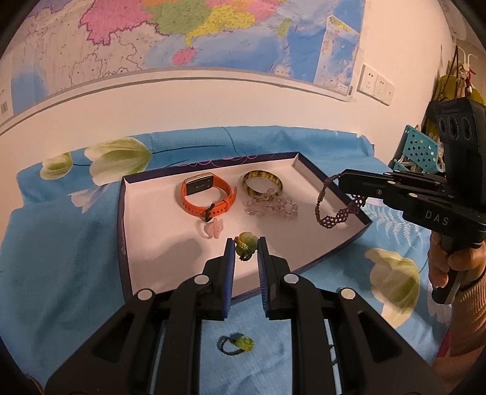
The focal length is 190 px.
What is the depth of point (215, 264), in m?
0.095
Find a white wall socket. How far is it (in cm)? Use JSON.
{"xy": [368, 78], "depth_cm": 37.2}
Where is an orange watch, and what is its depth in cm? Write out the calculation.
Location: (200, 183)
Opposite edges: (181, 183), (229, 207)
Size in the image = √((229 - 181)² + (207 - 183)²) = 54 px
True size ≈ 6.8 cm
Distance = focal length × true size / size in the image = 190 × 6.8 / 54 = 23.9 cm
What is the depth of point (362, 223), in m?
0.229
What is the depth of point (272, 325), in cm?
13.8
